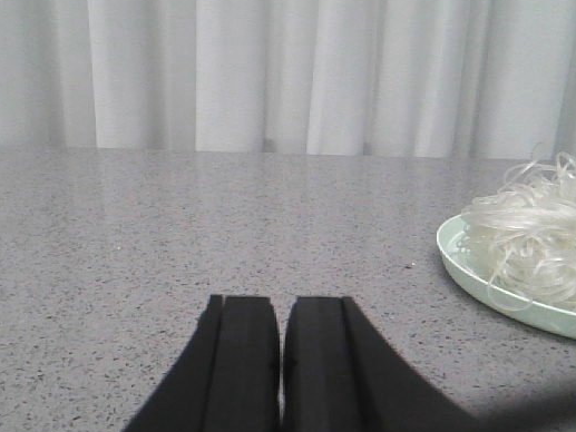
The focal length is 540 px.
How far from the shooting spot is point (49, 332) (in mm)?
301

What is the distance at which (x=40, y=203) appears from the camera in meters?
0.50

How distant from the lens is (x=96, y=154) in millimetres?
686

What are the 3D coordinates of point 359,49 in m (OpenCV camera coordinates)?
(0.089, -0.208, 0.680)

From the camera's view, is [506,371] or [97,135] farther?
[97,135]

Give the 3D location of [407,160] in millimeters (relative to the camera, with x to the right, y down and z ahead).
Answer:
(151, -70, 694)

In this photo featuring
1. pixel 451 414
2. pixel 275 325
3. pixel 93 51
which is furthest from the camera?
pixel 93 51

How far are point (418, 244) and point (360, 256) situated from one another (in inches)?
2.21

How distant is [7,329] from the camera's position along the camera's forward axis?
304 millimetres

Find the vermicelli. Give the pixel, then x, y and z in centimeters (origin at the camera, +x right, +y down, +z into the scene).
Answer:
(562,227), at (15.9, 0.7, 32.0)

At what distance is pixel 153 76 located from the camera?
2.312 ft

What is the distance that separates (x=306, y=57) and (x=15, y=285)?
465 millimetres

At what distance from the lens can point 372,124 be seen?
73.7 centimetres

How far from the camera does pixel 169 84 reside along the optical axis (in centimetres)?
71.2

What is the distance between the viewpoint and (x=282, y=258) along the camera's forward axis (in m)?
0.40

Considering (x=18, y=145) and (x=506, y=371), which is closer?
(x=506, y=371)

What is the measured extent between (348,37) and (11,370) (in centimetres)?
53.9

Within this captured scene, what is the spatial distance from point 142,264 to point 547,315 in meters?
0.26
